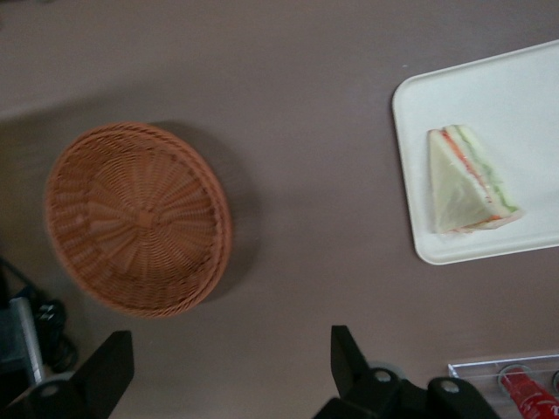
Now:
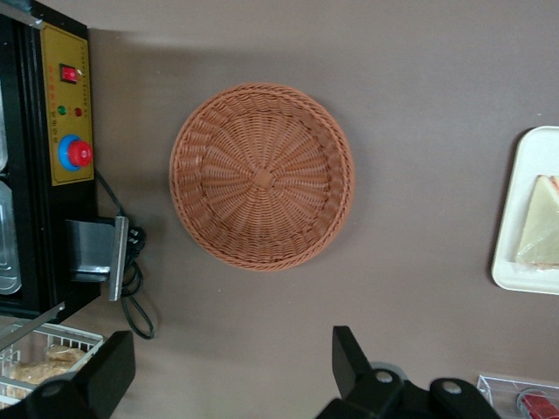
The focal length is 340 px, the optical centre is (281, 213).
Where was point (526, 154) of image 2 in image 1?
[407, 112]
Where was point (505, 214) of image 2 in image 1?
[408, 183]
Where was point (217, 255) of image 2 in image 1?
[124, 310]
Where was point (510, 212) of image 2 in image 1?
[413, 180]
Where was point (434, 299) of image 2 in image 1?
[368, 296]
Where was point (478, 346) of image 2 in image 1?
[434, 334]
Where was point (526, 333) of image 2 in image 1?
[481, 307]
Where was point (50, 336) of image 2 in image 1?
out of view
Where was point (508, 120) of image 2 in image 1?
[375, 82]
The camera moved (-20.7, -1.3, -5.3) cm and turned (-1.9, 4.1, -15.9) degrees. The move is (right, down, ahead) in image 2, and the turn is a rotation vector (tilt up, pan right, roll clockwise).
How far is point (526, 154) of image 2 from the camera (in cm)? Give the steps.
Same point in image 1: (407, 112)
Lens distortion: small
With the camera's turn undone = (407, 112) rotated by (1.9, -4.1, 15.9) degrees = (405, 137)
Parallax in x = 405 - 526 = -121 px
Pixels from centre = 405 - 281 = 124 px
Depth = (focal length · move right - pixels from centre · move ahead) / parallax = (340 · (-20.7) - 124 · (-5.3)) / (-121) = (-7038 - (-657.2)) / (-121) = -6380.8 / (-121) = 52.7 cm
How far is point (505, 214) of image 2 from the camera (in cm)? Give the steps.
Same point in image 1: (408, 183)
Lens distortion: small
With the camera's turn undone = (408, 183) rotated by (1.9, -4.1, 15.9) degrees = (386, 204)
Parallax in x = 386 - 505 = -119 px
Pixels from centre = 386 - 281 = 105 px
Depth = (focal length · move right - pixels from centre · move ahead) / parallax = (340 · (-20.7) - 105 · (-5.3)) / (-119) = (-7038 - (-556.5)) / (-119) = -6481.5 / (-119) = 54.5 cm
